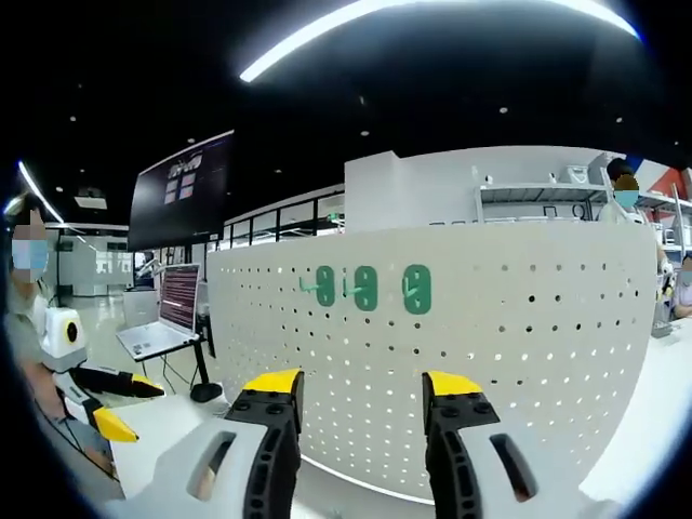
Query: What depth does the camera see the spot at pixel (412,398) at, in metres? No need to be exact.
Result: approx. 0.20 metres
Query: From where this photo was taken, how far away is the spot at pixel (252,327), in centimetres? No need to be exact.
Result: approx. 33 centimetres
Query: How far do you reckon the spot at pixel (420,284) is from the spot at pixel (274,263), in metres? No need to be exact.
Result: approx. 0.20 metres
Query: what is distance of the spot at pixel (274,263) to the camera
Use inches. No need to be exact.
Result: approx. 12 inches
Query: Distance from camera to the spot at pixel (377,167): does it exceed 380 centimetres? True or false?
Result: false
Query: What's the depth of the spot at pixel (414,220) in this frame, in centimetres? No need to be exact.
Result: approx. 270 centimetres
